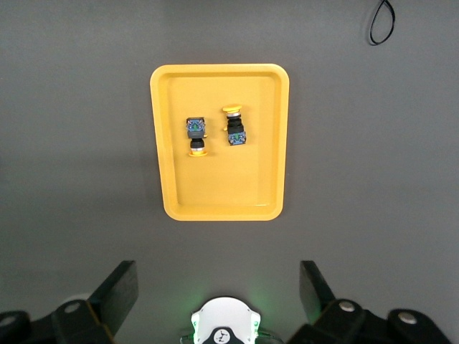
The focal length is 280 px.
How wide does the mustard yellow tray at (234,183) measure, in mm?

I'd say 265 millimetres.

